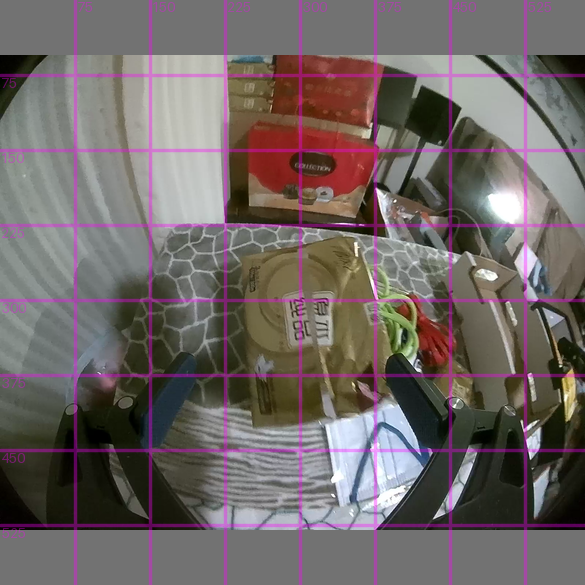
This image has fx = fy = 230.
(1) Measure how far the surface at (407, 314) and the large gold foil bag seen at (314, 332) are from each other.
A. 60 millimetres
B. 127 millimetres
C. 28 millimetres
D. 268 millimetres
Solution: B.
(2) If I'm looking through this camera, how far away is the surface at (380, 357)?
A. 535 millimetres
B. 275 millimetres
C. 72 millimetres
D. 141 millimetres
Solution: D.
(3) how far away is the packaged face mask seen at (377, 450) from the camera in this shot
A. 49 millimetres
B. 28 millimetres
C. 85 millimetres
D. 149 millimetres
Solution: D.
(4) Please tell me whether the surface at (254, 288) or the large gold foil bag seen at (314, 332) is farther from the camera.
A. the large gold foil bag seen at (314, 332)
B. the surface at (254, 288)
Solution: B.
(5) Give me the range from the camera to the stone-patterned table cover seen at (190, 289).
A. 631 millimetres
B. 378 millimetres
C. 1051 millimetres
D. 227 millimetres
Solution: D.
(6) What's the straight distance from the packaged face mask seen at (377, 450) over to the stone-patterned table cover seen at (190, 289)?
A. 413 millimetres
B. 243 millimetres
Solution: B.
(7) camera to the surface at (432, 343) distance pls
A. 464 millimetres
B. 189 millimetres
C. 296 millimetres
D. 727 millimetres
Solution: B.
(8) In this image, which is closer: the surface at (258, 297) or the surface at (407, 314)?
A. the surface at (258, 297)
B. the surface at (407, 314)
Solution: A.
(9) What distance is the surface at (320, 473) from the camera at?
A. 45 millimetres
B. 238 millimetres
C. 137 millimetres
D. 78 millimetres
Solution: C.
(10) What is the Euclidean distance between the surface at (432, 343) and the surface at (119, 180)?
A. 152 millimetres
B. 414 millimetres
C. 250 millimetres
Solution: B.
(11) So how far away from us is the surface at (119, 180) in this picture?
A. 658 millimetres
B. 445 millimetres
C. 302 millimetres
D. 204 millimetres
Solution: D.
